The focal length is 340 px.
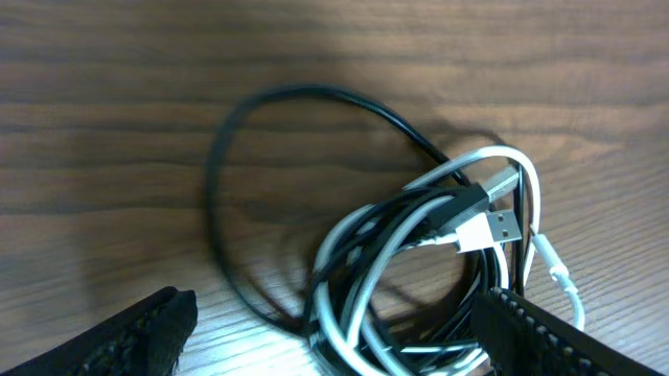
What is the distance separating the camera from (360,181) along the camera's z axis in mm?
141

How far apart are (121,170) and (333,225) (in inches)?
3.07

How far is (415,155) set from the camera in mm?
149

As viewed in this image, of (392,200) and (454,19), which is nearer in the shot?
(392,200)

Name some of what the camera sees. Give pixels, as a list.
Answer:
- cables [418, 245]
- black cord [214, 167]

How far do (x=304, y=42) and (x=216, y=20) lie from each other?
3.3 centimetres

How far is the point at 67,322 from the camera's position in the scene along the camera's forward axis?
4.28 inches

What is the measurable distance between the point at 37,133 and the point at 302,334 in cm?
11.3

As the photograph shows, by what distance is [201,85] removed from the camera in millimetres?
122

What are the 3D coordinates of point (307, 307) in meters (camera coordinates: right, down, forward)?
(-0.010, 0.042, 0.120)

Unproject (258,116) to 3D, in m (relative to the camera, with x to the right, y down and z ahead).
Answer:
(-0.030, -0.027, 0.128)

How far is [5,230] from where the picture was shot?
4.09 inches

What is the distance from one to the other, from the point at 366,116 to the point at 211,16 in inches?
2.73

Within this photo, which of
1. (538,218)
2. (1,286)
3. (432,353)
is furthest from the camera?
(538,218)

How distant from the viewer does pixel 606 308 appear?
0.189m

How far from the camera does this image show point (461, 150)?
0.515 feet

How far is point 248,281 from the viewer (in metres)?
0.127

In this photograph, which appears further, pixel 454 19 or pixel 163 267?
pixel 454 19
